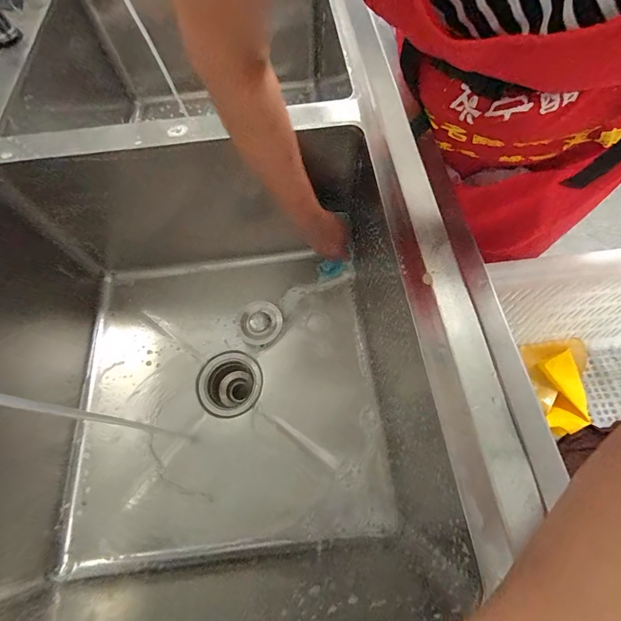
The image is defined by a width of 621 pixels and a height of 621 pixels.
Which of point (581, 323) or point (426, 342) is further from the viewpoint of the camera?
point (581, 323)

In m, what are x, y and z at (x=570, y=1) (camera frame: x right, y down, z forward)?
(0.126, -0.149, 0.161)

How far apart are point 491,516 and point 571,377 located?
0.644m

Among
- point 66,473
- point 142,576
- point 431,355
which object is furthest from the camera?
point 66,473

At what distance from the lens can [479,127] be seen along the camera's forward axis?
326 mm

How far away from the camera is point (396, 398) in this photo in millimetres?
436

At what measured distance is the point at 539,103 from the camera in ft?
0.967

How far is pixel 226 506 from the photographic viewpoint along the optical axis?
0.500 meters

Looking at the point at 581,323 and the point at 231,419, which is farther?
the point at 581,323

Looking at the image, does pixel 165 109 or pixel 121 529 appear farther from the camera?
pixel 165 109

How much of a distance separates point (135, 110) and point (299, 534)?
1.067 metres

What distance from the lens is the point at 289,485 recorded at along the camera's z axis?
0.513m

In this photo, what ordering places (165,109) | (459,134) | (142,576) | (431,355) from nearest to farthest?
(431,355)
(459,134)
(142,576)
(165,109)

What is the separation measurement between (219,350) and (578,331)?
77.1 cm

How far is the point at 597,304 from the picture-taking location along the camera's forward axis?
25.23 inches

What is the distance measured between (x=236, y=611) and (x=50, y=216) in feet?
2.036

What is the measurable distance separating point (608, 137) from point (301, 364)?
50.2 centimetres

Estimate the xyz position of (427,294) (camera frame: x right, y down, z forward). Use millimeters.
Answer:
(114, -16, 324)

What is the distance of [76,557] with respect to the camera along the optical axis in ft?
1.546

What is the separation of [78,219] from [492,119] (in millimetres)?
606

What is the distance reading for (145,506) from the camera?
50.5cm

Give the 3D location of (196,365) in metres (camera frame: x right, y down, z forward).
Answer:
(-0.206, 0.099, 0.603)

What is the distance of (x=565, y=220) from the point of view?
0.472 metres
